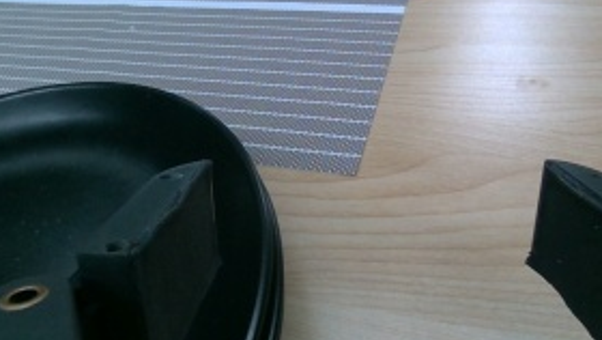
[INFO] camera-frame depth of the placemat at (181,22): 35 cm
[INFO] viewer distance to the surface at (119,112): 22 cm
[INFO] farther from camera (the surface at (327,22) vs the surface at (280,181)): the surface at (327,22)
